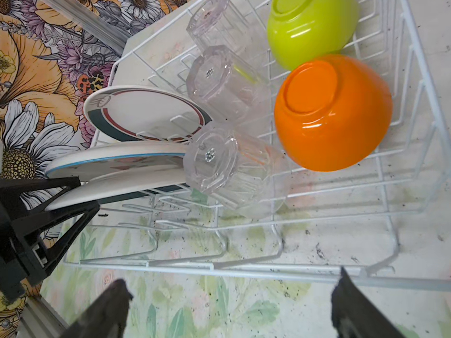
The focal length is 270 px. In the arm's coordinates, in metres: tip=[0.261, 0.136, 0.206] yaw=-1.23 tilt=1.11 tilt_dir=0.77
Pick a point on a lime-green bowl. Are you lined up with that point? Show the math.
Lime-green bowl: pixel (310, 21)
Spot straight below the gripper: (372, 291)
Offset right in the picture ≈ 0.012 m (measured in the arm's xy plane; from this camera angle, the point appears left of the landing spot)
Offset up in the picture ≈ 0.240 m
Picture right, in the arm's axes = (cos(yaw), sin(yaw)) = (cos(-1.23), sin(-1.23)) = (0.334, -0.942)
Picture up, in the arm's axes = (-sin(yaw), cos(yaw)) = (0.942, 0.334)
Move = offset right * picture right + offset up * picture up = 0.012 * (0.334, -0.942) + 0.240 * (0.942, 0.334) = (0.230, 0.069) m
Target = tip + move = (0.261, 0.136) + (0.230, 0.069) = (0.491, 0.205) m
Length of the move = sqrt(0.230^2 + 0.069^2) = 0.240 m
Lined up (within 0.02 m)? 0.240 >= 0.02, so no
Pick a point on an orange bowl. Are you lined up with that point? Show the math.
Orange bowl: pixel (330, 112)
Spot straight below the gripper: (372, 291)
Offset right in the picture ≈ 0.015 m (measured in the arm's xy plane; from this camera angle, the point appears left of the landing spot)
Offset up in the picture ≈ 0.128 m
Picture right, in the arm's axes = (cos(yaw), sin(yaw)) = (cos(-1.23), sin(-1.23)) = (0.334, -0.942)
Picture up, in the arm's axes = (-sin(yaw), cos(yaw)) = (0.942, 0.334)
Move = offset right * picture right + offset up * picture up = 0.015 * (0.334, -0.942) + 0.128 * (0.942, 0.334) = (0.126, 0.029) m
Target = tip + move = (0.261, 0.136) + (0.126, 0.029) = (0.387, 0.165) m
Length of the move = sqrt(0.126^2 + 0.029^2) = 0.129 m
Lined up (within 0.02 m)? 0.129 >= 0.02, so no
